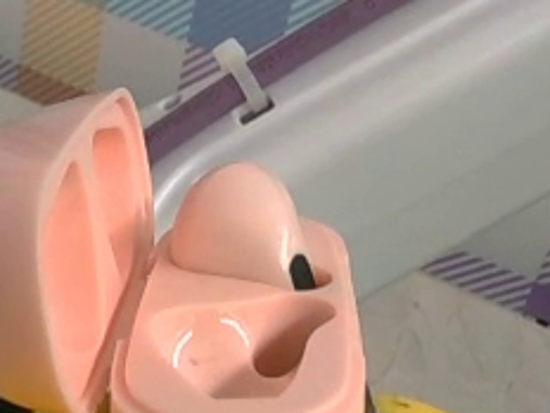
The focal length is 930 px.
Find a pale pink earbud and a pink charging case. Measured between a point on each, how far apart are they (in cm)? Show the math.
Pale pink earbud: pixel (235, 231), depth ≈ 8.8 cm
Pink charging case: pixel (46, 290), depth ≈ 6.5 cm
Gap across the image ≈ 1.3 cm
Depth gap = 8.8 - 6.5 = 2.3 cm
Total distance = √(gap across the image² + depth gap²) = √(1.3² + 2.3²) = 2.6 cm
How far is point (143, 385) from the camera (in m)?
0.068
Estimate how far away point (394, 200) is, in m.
0.199
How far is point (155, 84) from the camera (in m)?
0.874
